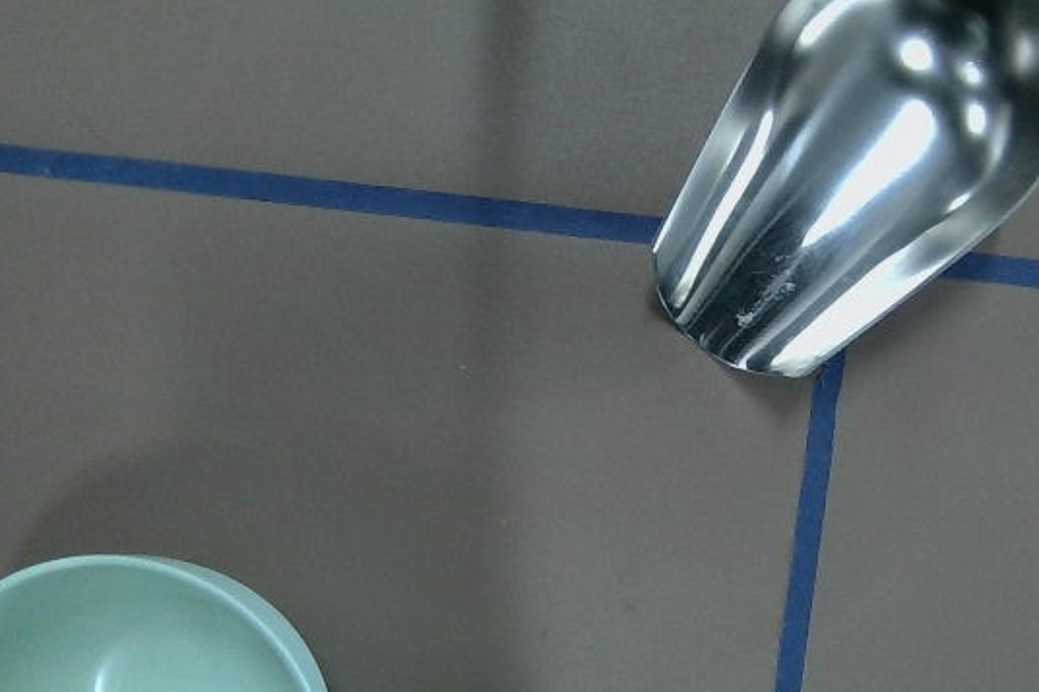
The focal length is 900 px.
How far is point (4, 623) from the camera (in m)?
0.301
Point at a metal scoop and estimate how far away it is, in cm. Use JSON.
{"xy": [890, 123], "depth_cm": 29.5}
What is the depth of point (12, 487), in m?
0.334
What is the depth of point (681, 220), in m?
0.308
